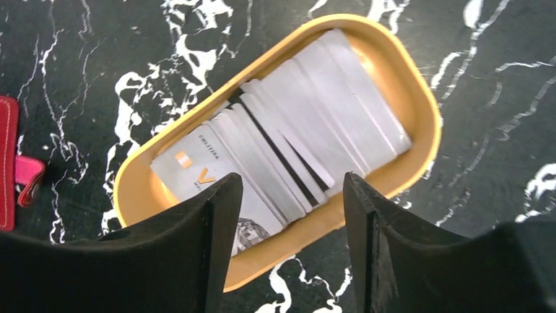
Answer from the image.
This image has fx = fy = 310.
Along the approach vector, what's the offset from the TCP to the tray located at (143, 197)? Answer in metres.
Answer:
about 0.022 m
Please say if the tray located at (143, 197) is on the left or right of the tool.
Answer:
left
